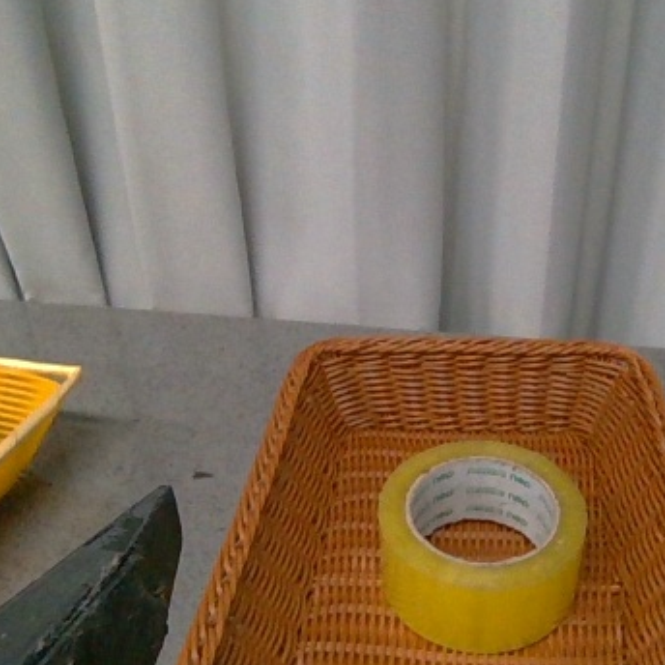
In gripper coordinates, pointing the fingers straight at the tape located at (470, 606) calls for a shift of 0.6 inches to the right and 9.2 inches down.
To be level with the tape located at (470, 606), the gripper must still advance 7.2 inches.
